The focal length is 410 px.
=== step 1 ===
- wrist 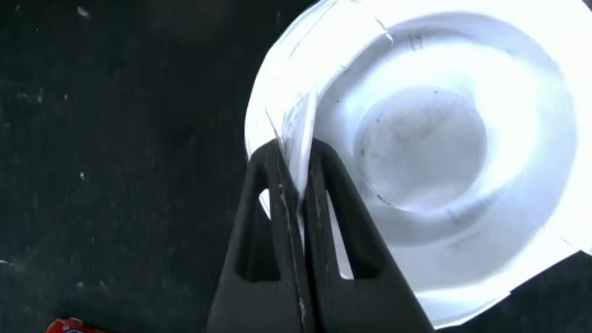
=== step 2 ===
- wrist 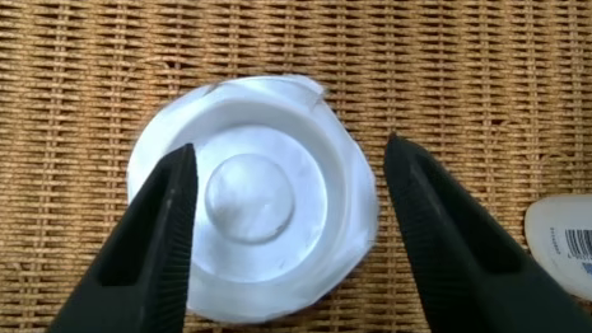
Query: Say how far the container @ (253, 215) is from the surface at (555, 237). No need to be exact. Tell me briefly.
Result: ~15 cm
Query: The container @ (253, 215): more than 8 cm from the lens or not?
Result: Yes.
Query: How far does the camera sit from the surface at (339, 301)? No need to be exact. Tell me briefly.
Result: About 20 cm from the camera.
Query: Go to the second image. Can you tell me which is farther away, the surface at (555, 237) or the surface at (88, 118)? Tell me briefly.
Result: That would be the surface at (555, 237).
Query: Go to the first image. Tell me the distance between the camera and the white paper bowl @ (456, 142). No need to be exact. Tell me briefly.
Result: 13 cm or so.
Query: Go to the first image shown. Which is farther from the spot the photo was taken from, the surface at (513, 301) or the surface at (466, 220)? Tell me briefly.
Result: It would be the surface at (513, 301).
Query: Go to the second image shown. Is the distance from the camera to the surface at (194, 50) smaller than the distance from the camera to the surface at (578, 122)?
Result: Yes.
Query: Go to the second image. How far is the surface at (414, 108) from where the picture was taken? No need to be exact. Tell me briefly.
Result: I'd estimate 23 cm.
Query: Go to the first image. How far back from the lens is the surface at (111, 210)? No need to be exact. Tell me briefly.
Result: Maybe 13 cm.
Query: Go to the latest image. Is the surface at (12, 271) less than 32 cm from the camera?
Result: Yes.
